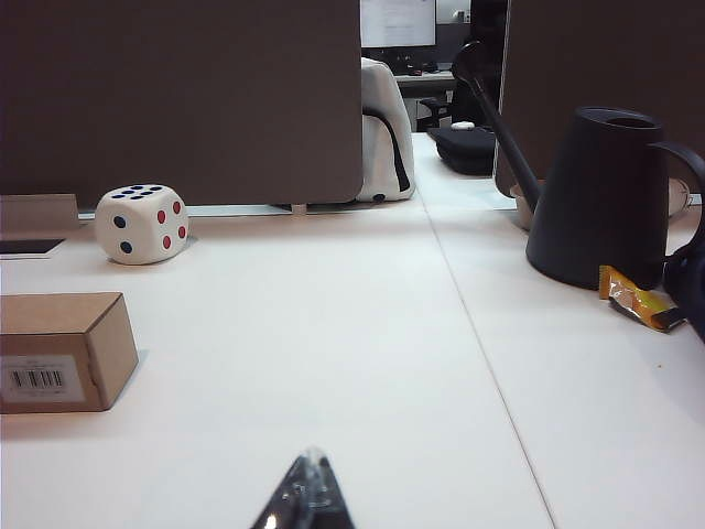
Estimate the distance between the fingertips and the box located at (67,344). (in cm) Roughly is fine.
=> Around 32 cm
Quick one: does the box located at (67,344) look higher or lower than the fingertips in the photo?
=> Higher
